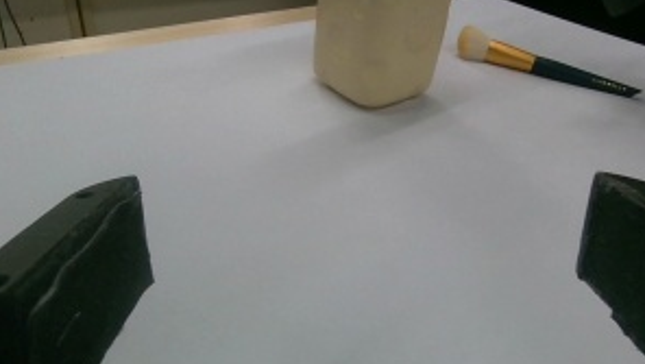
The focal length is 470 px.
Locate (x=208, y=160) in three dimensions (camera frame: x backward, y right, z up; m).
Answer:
(-0.295, -0.071, 0.014)

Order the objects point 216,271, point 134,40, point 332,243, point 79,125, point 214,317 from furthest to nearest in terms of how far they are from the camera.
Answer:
point 134,40 > point 79,125 > point 332,243 > point 216,271 > point 214,317

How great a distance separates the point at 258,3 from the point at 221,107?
154.0cm

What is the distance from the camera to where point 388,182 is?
0.29 m

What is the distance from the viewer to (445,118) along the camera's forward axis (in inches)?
14.58

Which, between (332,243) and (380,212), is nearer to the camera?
(332,243)

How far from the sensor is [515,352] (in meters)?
0.20

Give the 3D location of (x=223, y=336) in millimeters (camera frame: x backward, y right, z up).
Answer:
(-196, -41, -63)

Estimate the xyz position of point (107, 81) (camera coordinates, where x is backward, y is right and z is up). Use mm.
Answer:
(-364, -168, 79)

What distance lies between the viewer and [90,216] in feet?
0.25

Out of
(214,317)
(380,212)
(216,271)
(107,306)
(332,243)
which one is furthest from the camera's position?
(380,212)

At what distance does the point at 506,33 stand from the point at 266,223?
44.0cm

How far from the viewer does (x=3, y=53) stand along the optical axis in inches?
17.22

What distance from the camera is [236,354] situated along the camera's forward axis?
0.19 meters

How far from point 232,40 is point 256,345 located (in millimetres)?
340

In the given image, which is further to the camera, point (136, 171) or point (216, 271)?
point (136, 171)

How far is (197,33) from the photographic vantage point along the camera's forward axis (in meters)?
0.52

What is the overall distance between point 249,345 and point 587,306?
16.0cm

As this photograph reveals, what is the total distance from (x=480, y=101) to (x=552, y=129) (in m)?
0.06

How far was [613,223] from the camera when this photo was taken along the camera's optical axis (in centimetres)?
8.5

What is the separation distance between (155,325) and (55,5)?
141.4cm

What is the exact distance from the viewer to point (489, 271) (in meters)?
0.24

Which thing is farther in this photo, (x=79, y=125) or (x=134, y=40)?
(x=134, y=40)
